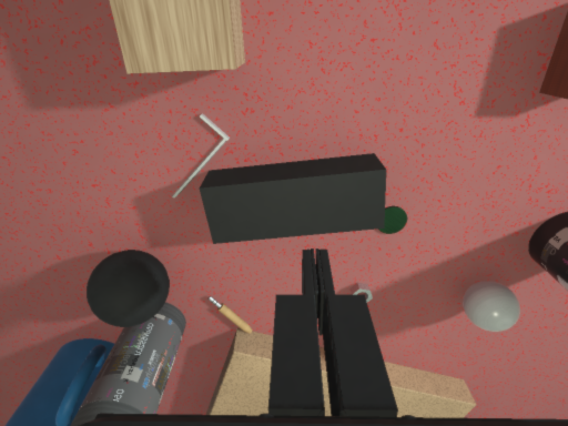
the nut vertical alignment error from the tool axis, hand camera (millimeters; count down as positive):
82
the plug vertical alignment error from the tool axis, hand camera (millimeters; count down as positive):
114
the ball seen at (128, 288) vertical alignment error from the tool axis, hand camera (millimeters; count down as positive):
48
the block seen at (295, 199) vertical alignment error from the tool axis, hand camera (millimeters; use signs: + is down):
-12
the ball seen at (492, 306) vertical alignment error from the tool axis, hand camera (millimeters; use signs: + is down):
78
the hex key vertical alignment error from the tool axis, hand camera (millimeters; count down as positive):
-32
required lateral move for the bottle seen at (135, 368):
left
